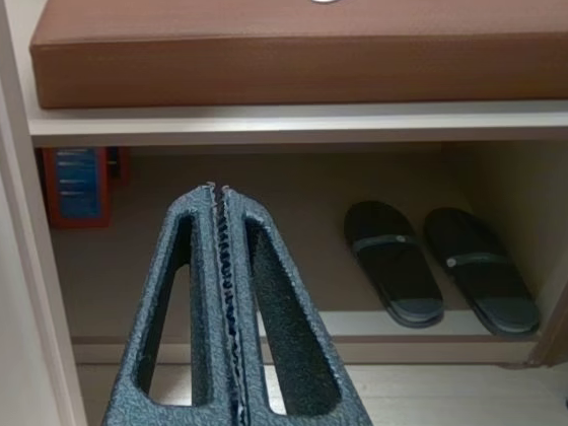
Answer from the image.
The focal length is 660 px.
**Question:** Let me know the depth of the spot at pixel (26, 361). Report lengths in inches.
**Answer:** Depth: 25.8 in.

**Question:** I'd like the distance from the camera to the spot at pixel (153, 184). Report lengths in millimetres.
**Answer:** The depth is 1241 mm.

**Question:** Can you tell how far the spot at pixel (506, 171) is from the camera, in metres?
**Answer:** It's about 1.122 m away.

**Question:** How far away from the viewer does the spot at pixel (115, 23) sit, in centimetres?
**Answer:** It's roughly 75.4 cm from the lens.

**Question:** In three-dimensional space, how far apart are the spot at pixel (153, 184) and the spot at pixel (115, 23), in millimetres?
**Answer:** About 518 mm apart.

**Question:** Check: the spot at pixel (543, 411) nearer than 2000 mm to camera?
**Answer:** Yes.

